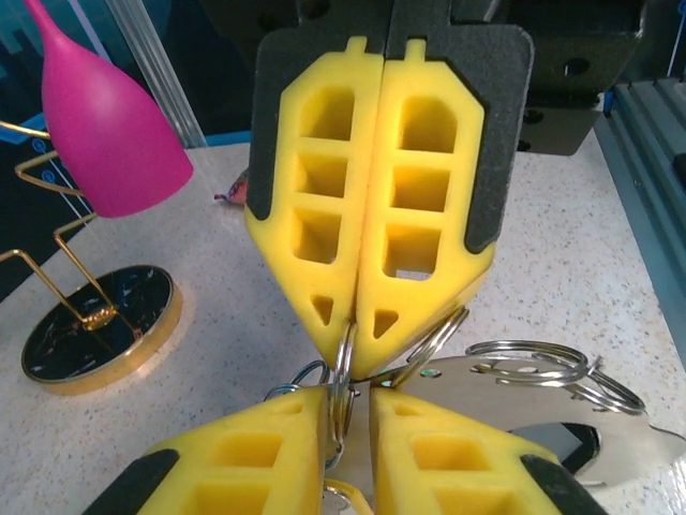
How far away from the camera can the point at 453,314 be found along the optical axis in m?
0.088

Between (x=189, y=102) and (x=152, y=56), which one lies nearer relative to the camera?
(x=152, y=56)

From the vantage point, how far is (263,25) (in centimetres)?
10.1

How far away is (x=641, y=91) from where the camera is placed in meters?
0.544

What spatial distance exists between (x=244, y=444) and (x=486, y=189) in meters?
0.061

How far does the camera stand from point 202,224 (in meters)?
0.548

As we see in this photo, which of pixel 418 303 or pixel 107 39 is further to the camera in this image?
pixel 107 39

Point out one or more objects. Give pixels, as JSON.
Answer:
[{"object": "keyring", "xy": [345, 350]}]

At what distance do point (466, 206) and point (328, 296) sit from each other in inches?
1.23

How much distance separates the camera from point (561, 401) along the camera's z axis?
4.29 inches

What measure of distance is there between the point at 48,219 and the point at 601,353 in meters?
0.678

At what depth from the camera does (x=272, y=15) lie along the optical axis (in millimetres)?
98

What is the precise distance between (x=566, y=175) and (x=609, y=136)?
0.112 meters

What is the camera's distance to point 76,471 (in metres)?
0.314

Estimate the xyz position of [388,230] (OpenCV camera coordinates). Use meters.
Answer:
(0.009, -0.005, 0.080)

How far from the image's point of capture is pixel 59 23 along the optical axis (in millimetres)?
595

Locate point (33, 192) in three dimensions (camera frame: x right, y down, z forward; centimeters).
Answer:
(-42.4, -8.8, 56.6)

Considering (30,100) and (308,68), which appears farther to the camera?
(30,100)
